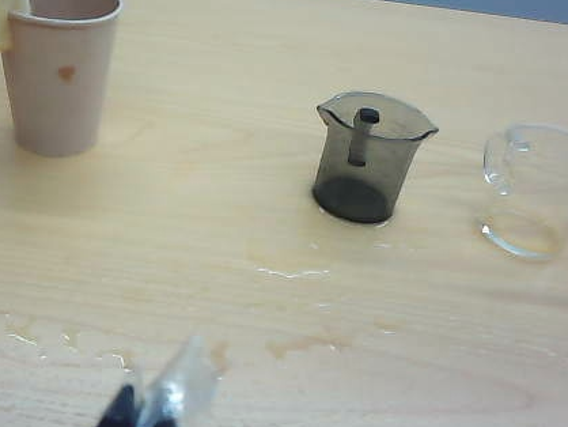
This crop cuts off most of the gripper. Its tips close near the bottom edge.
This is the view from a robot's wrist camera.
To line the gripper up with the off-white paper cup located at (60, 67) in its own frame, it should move 7.2 centimeters to the left and 4.1 centimeters down.
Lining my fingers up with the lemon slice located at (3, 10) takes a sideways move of 9.6 centimeters to the left.
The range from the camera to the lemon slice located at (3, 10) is 32.2 centimeters.
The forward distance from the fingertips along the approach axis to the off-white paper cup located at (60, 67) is 26.4 centimeters.
